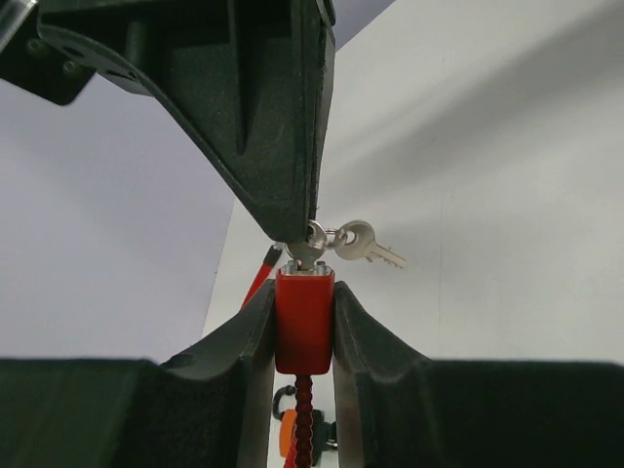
what is distance of the spot at x=175, y=289 to the camera
roughly 0.621 m
Can you tell if the spot at x=414, y=332 is more than 0.4 m away from the camera? Reply YES or NO.
NO
Tell me whether the spot at x=346, y=263 is closer to the camera than the spot at x=312, y=119. Reply YES or NO.
NO
How far is the spot at x=125, y=166 from where the picture was taken?
roughly 0.609 m
Is the spot at x=99, y=81 less than 0.3 m from the camera? Reply YES or NO.
NO
Please report the distance between the lens and the spot at x=280, y=370.
roughly 0.116 m
